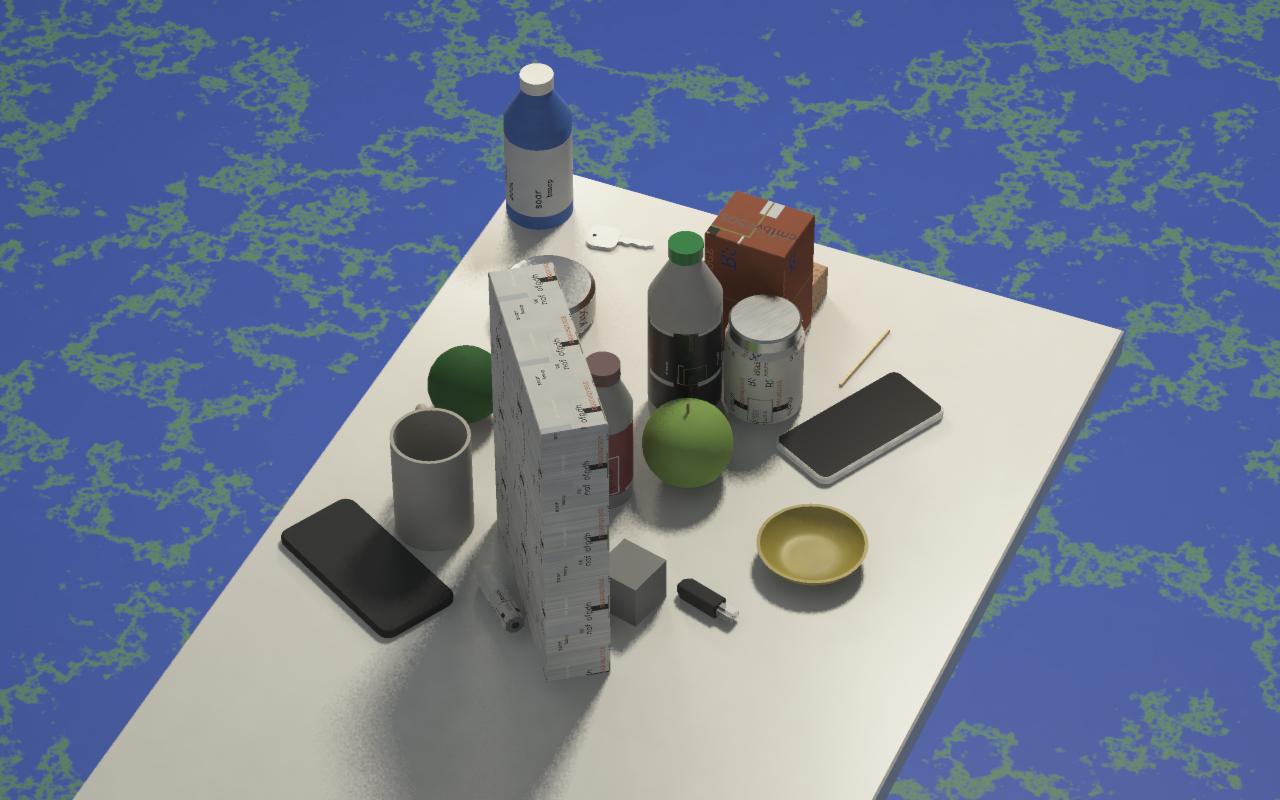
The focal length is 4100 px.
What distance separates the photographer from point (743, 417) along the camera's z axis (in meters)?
3.51

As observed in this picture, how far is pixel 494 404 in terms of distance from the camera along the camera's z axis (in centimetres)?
333.3

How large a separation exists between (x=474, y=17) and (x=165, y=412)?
0.78 metres

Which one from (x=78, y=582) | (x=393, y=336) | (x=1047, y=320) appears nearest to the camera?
(x=1047, y=320)

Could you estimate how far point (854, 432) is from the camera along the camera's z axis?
3497 millimetres

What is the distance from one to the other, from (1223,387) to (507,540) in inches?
55.42

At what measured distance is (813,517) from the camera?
11.206ft

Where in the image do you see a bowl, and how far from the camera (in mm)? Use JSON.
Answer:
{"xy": [812, 544], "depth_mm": 3404}

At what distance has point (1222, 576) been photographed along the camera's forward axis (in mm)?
4352

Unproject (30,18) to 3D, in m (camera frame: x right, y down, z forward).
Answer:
(-0.753, -0.471, 5.062)

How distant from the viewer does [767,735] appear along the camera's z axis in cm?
325.3

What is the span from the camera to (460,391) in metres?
3.47

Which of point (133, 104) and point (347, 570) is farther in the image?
point (133, 104)

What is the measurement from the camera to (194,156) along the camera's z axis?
15.964 feet

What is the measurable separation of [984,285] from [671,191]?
395mm

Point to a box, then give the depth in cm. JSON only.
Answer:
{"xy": [551, 471], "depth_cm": 313.6}

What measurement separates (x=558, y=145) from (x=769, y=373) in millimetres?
326

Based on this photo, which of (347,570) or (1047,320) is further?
(1047,320)

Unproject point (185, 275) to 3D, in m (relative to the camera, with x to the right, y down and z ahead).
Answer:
(-0.522, -0.143, 4.709)
